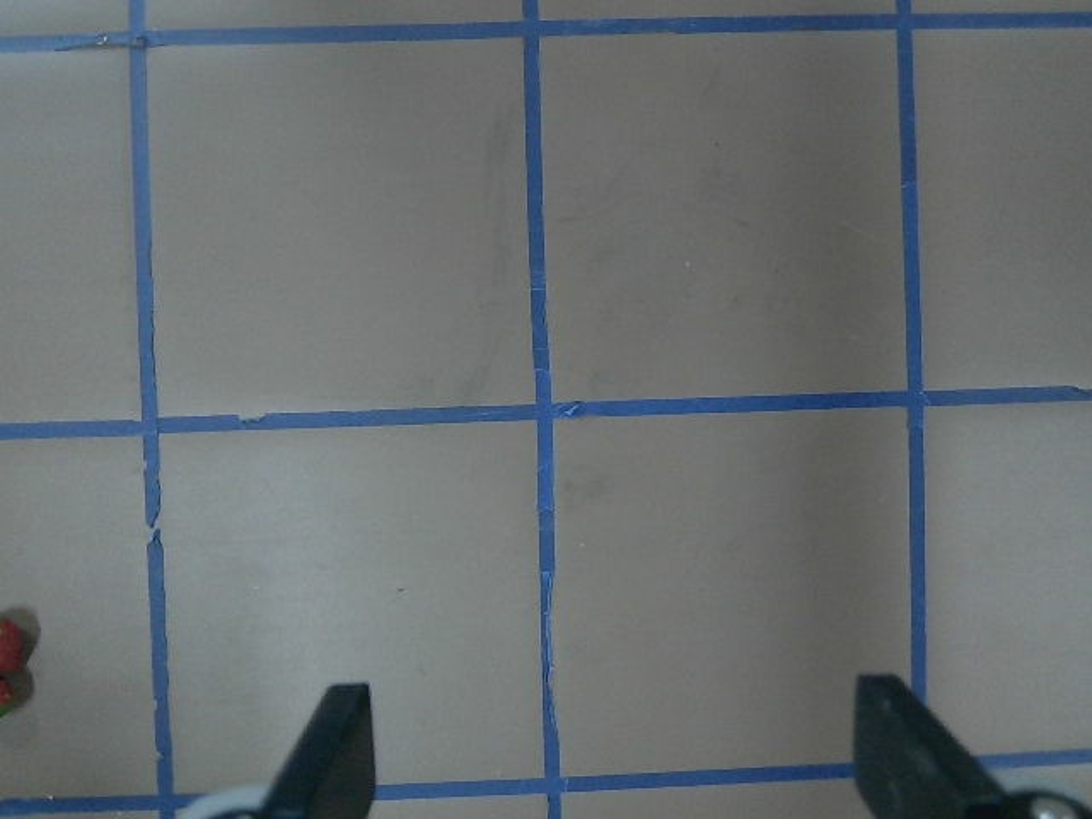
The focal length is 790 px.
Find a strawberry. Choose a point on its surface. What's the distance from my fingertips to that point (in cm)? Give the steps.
Where the fingertips would meet: at (608, 697), depth: about 16.0 cm
Strawberry: at (12, 652), depth: about 47.0 cm
Forward = object depth - fingertip depth = 47.0 - 16.0 = 31.0 cm
Right of the fingertips: about -33.2 cm
Down from the fingertips: about 8.6 cm
Straight-line distance = sqrt(forward^2 + right^2 + down^2) = sqrt(31.0^2 + (-33.2)^2 + 8.6^2) = 46.2 cm
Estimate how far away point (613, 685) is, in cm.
49.7
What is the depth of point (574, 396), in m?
0.495
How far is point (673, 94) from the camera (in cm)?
49.4
